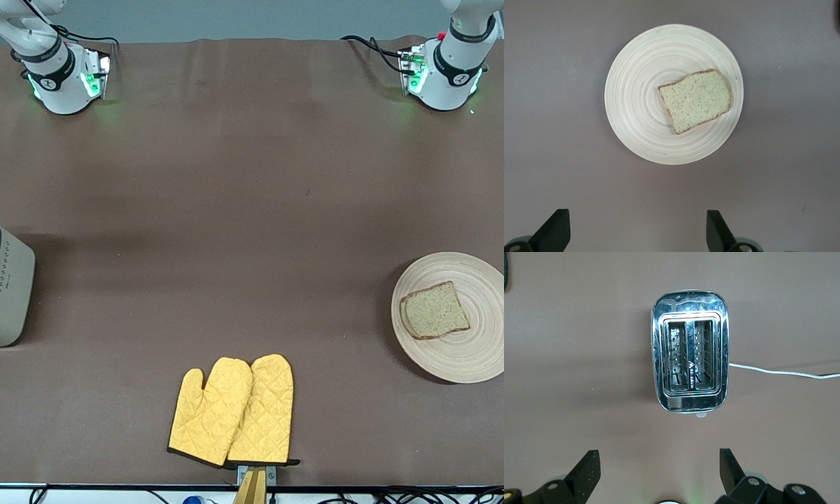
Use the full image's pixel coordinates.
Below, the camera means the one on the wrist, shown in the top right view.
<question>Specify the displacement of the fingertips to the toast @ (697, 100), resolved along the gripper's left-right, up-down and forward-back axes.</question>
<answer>Right 10.6cm, up 10.8cm, forward 35.8cm.</answer>
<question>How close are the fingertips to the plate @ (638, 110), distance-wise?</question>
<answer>39.2cm.</answer>
